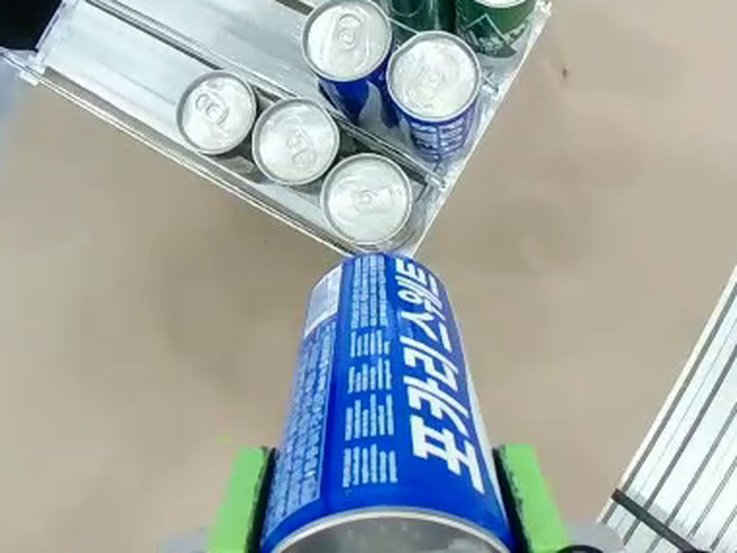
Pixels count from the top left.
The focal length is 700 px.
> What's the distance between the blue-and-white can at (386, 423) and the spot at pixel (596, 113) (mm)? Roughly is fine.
432
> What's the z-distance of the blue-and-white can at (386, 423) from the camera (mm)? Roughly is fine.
128
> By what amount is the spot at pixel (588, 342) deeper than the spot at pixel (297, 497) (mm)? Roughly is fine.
379
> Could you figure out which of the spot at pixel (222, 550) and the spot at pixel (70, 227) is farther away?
spot at pixel (70, 227)
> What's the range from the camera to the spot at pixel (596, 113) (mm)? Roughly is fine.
496
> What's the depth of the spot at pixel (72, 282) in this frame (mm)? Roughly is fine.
551
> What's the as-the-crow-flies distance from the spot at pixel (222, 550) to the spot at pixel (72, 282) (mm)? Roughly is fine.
493
